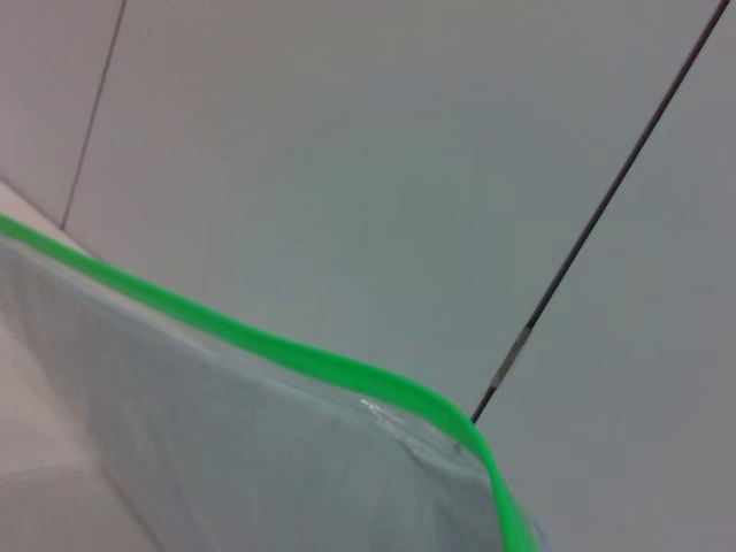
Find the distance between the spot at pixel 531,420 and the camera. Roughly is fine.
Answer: Somewhere near 44cm.
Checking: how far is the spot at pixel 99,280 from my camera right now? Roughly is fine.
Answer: Looks like 60cm.
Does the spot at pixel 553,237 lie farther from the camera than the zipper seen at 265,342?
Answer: no
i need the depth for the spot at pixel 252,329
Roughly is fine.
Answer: Roughly 55cm from the viewpoint.
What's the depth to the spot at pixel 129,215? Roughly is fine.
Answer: The spot at pixel 129,215 sits about 62cm away.
